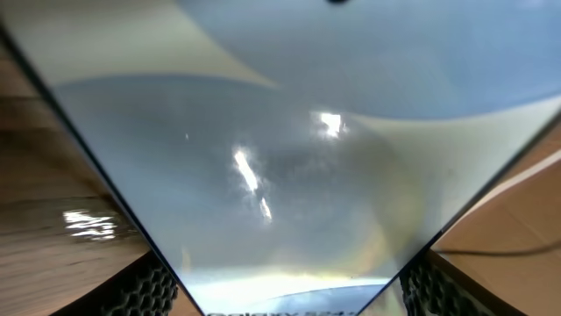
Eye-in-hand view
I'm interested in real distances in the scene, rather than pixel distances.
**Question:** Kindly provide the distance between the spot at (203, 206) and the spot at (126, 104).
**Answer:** Approximately 3.2 centimeters

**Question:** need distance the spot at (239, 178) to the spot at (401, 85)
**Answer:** Approximately 4.7 centimeters

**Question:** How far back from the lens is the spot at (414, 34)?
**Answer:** Approximately 6.3 centimeters

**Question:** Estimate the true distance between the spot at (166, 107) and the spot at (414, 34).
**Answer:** Approximately 5.8 centimeters

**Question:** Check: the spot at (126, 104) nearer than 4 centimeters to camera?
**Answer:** Nope

